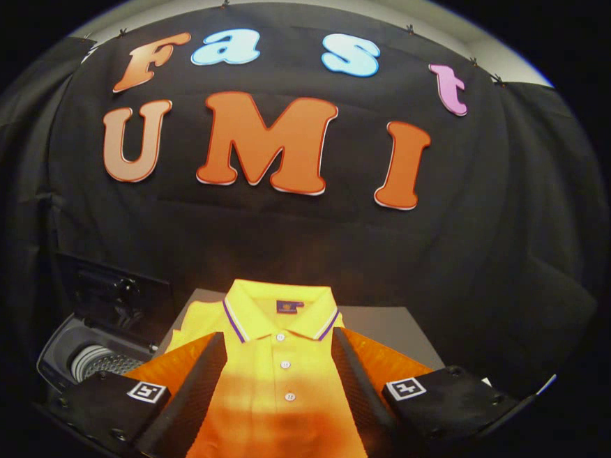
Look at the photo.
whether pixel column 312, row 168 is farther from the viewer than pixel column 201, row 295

yes

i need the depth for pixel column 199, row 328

approximately 23.6 cm

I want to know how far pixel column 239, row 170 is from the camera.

approximately 61.3 cm

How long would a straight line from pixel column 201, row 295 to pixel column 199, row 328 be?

approximately 9.1 cm

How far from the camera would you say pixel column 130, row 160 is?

approximately 56.5 cm

